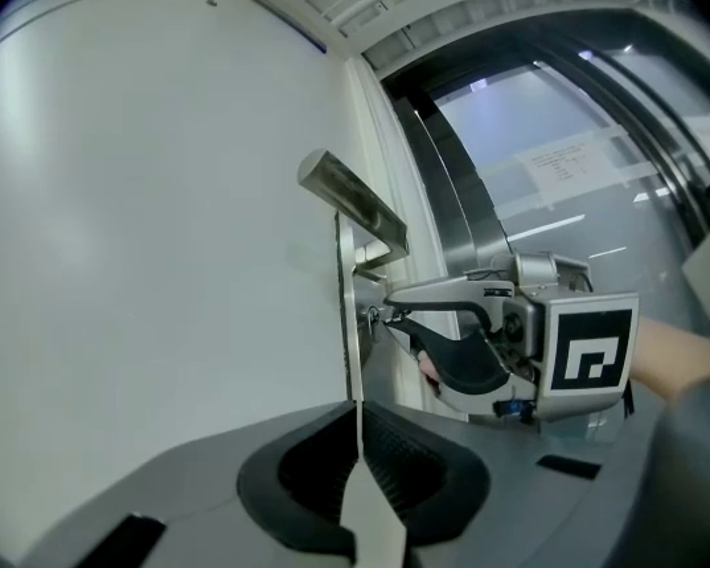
**How far does the camera sit from the key @ x=372, y=315?**
20.0 centimeters

**distance camera the surface at x=365, y=342**
18.2 centimeters

**Depth to the surface at x=233, y=245, please.**
12.1 centimeters

